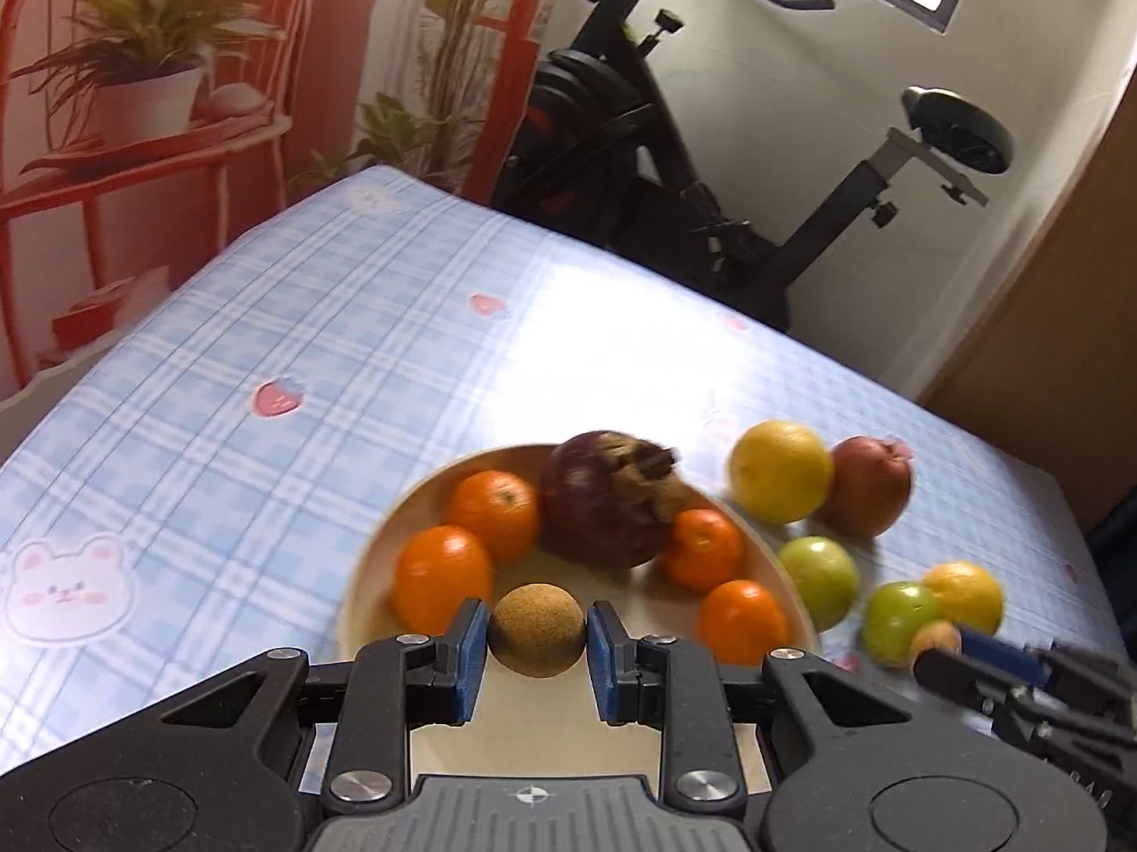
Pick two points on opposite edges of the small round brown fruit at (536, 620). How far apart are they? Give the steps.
Physical size ≈ 2.4 cm
Edge pixels: (535, 678), (538, 584)
Size in pixels = √((538 − 535)² + (678 − 584)²) = 94 px
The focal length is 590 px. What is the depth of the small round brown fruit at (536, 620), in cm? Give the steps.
Depth = focal length × physical size ÷ size in pixels = 590 × 2.4 ÷ 94 = 15.1 cm
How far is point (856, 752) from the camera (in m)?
0.061
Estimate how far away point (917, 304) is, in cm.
105.0
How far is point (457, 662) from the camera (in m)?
0.106
